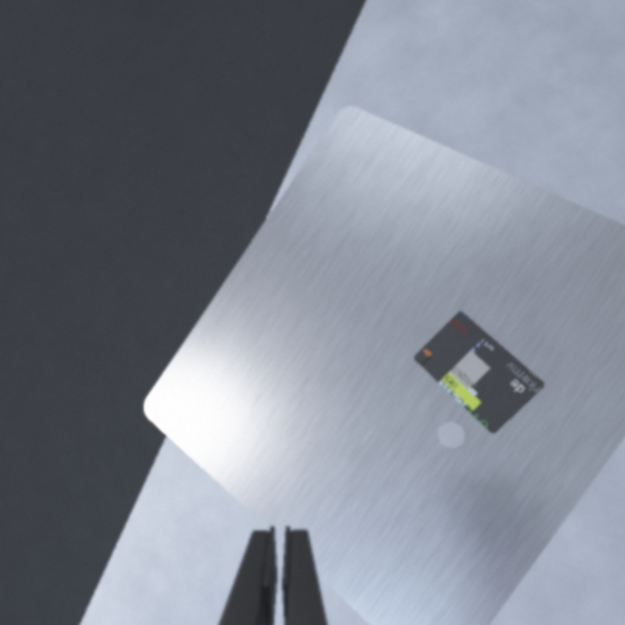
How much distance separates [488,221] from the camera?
16.26 inches

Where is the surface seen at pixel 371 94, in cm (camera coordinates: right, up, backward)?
(5.5, 20.1, -48.6)

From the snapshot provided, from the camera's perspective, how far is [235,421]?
0.45 m

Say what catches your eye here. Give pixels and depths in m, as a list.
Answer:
- card (478,372): 0.383 m
- coin (452,435): 0.376 m

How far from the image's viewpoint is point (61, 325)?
1.67 meters

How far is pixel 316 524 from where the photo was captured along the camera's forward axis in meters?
0.40

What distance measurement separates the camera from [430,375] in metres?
0.40

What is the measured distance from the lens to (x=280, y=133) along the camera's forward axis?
1549mm

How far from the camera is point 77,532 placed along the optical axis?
144.5 centimetres

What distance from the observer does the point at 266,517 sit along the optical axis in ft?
1.35

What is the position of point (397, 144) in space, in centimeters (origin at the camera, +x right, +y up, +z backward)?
(7.7, 14.9, -46.2)

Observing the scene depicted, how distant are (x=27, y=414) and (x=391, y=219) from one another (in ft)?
5.27
